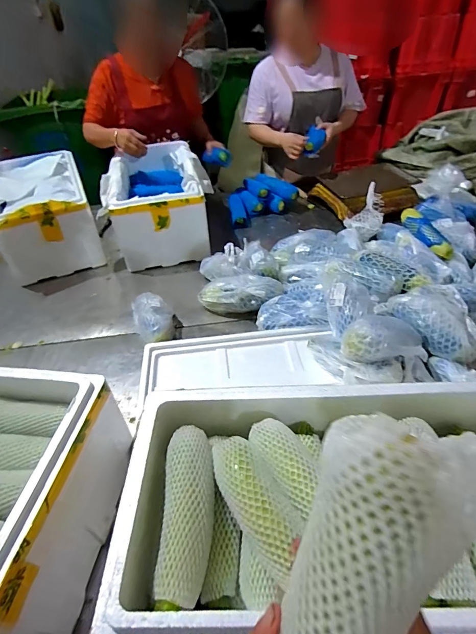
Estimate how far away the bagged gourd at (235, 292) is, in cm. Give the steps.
Edge pixels: (198, 300), (283, 288)
Real span ~ 24.6 cm
Span in the image = sqrt((283 - 198)**2 + (300 - 288)**2) = 86 px
Focal length ~ 360 px
Depth = focal length * real span / span in the image = 360 * 24.6 / 86 = 103.0 cm
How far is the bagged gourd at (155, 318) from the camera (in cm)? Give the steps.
Edge pixels: (149, 292), (149, 343)
Real span ~ 14.0 cm
Span in the image = 343 - 292 = 51 px
Depth = focal length * real span / span in the image = 360 * 14.0 / 51 = 98.8 cm
